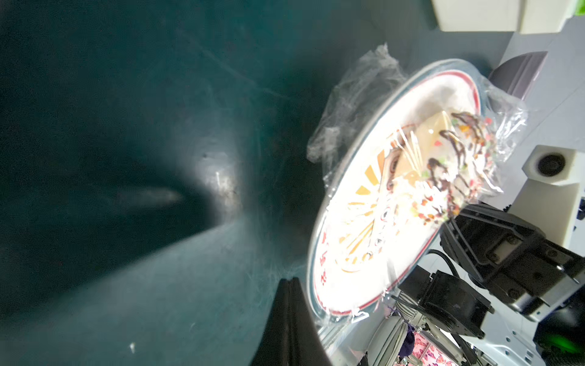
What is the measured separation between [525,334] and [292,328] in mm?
466

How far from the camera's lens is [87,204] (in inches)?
2.64

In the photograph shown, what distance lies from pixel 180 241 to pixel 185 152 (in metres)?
0.04

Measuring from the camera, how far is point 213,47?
0.07 meters

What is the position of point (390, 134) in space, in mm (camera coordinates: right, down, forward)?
(52, -22, 105)

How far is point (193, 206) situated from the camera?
3.62 inches

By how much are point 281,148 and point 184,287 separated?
8.5cm

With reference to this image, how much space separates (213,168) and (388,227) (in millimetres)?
128

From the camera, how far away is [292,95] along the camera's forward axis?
0.346 feet

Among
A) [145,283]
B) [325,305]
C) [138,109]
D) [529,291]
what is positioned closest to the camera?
[138,109]

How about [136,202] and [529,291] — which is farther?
[529,291]

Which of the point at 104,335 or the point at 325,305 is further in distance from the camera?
the point at 325,305

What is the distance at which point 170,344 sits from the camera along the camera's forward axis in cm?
11.3

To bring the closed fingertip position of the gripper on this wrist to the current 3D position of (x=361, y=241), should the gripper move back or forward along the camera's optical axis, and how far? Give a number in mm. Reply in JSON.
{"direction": "forward", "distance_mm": 42}

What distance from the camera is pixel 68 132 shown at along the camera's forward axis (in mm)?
58

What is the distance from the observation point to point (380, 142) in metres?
0.10

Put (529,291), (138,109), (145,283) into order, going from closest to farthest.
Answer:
1. (138,109)
2. (145,283)
3. (529,291)

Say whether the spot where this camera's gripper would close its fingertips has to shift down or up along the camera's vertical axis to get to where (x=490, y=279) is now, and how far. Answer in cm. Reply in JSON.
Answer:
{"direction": "down", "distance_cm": 4.2}

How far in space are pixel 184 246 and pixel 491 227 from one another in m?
0.28

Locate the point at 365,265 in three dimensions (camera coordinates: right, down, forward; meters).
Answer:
(0.058, 0.062, 0.157)

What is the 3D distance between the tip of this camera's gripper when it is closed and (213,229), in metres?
0.05

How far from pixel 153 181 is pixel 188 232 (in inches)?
1.14

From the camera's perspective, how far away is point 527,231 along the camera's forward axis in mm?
194

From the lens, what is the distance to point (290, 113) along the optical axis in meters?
0.11

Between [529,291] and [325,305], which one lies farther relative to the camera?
[529,291]

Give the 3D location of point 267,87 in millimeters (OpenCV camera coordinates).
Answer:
(-10, -39, 95)

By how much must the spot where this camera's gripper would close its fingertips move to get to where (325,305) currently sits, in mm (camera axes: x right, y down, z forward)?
(22, 23, 32)
